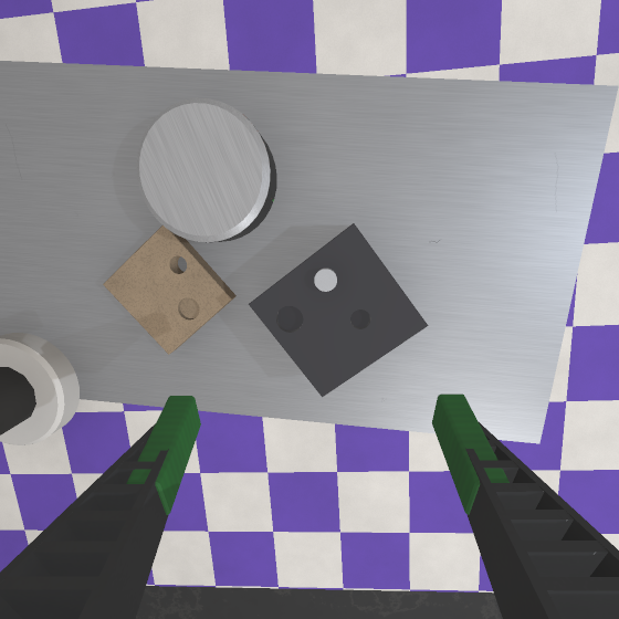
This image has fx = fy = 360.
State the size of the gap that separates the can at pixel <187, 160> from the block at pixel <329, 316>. 39 mm.
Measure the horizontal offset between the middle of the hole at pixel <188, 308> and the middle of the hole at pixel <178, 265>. 32 mm.
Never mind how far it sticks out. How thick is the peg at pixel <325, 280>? 14 mm.
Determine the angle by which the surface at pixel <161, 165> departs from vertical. 90 deg.
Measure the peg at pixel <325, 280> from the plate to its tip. 6 mm.
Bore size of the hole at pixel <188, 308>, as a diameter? 16 mm.
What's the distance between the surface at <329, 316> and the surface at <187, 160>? 129 mm.
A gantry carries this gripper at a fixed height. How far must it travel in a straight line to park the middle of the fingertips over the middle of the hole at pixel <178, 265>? 110 mm.
